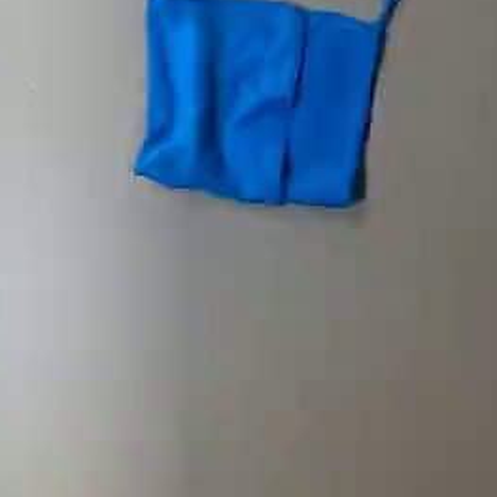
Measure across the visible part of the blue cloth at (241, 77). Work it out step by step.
Physical span: about 16.8 cm
Opposite edges: (150, 71), (373, 87)
Apparent span = sqrt((373 - 150)^2 + (87 - 71)^2) = 224 px
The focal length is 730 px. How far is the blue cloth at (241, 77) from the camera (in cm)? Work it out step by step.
Depth = focal length * physical span / apparent span = 730 * 16.8 / 224 = 54.8 cm
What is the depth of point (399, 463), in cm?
60.8
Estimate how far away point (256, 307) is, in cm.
58.9
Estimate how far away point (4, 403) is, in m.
0.610
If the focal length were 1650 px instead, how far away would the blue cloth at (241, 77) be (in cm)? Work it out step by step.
Depth = focal length * physical span / apparent span = 1650 * 16.8 / 224 = 123.8 cm
